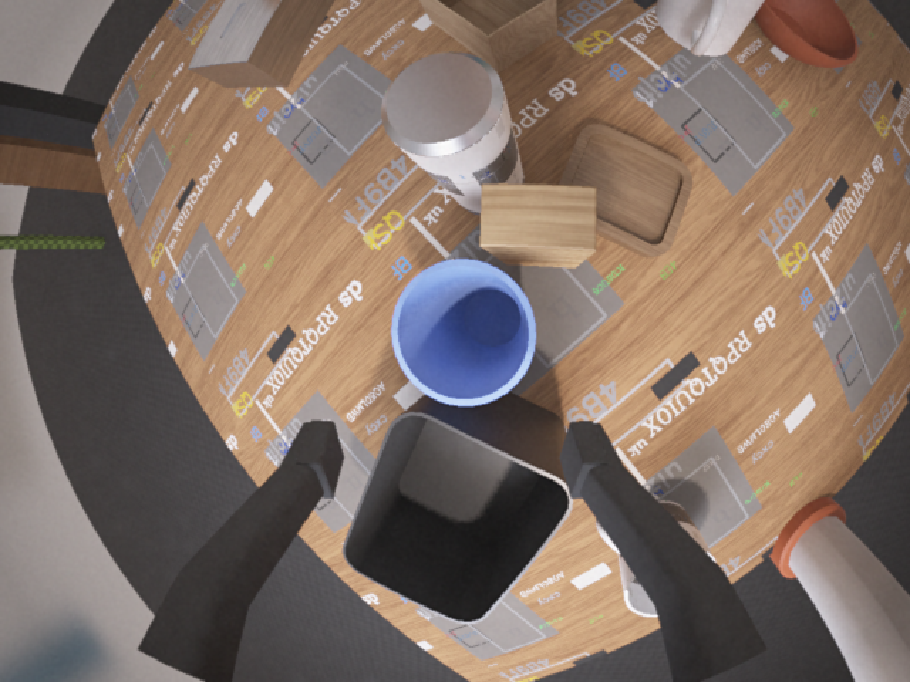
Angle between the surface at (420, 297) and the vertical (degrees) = 6
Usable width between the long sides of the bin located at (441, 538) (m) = 0.10
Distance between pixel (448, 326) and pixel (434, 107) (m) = 0.14
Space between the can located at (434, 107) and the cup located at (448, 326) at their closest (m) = 0.04
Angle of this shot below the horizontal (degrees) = 74
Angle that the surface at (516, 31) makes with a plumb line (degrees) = 0
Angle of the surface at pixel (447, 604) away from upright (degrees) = 0
